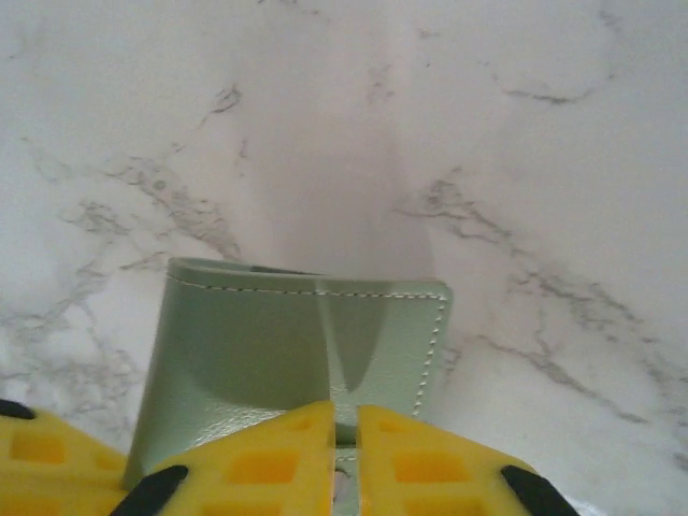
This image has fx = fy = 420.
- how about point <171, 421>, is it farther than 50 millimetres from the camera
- yes
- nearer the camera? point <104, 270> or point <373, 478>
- point <373, 478>
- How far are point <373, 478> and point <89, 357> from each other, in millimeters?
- 178 millimetres
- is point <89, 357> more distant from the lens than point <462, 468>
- yes
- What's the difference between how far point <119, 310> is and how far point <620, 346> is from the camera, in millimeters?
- 69 millimetres
